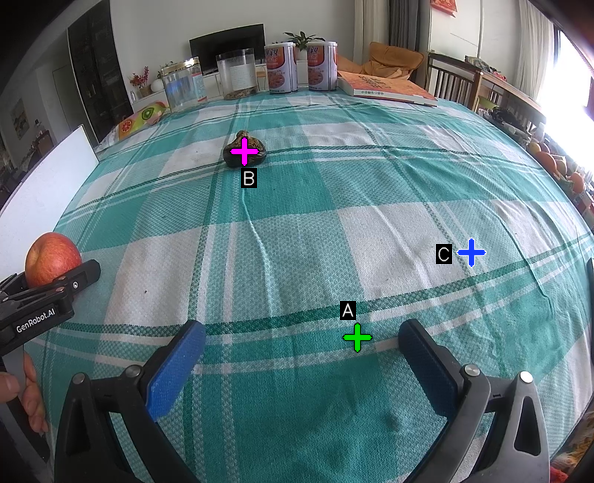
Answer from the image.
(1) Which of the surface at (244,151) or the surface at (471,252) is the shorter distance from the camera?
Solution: surface at (471,252)
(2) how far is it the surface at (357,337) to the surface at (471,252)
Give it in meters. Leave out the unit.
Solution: 0.112
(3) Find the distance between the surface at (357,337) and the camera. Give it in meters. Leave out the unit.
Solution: 0.108
